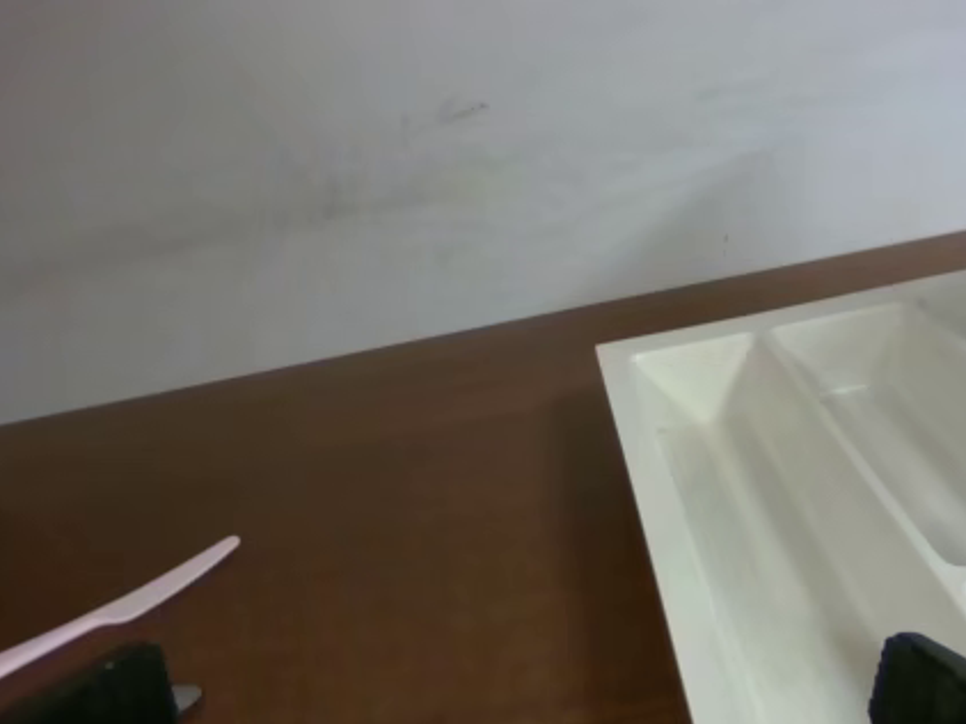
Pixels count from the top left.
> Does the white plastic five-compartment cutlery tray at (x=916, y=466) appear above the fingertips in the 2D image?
Yes.
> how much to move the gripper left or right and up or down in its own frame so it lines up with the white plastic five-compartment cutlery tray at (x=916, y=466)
19.1 cm right; 11.1 cm down.
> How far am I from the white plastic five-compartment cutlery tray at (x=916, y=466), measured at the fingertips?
33.1 cm.
